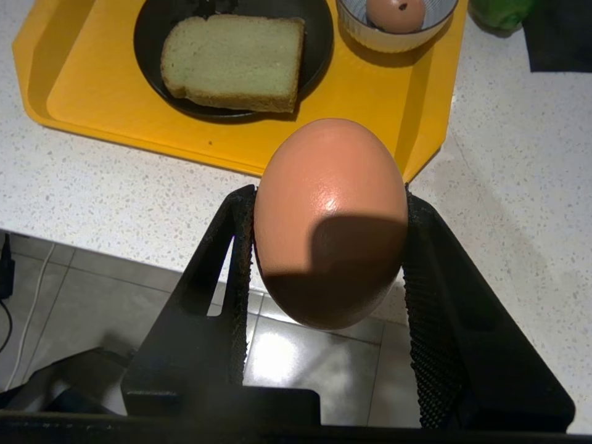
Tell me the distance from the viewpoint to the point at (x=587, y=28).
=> 17.3in
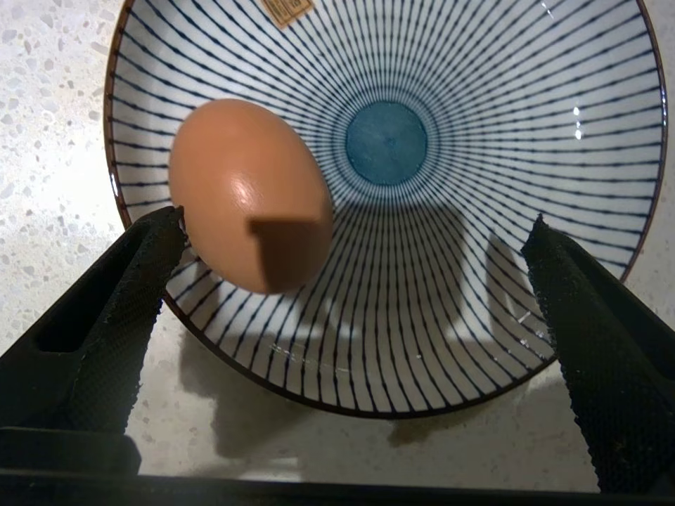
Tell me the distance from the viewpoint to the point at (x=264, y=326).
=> 6.0in
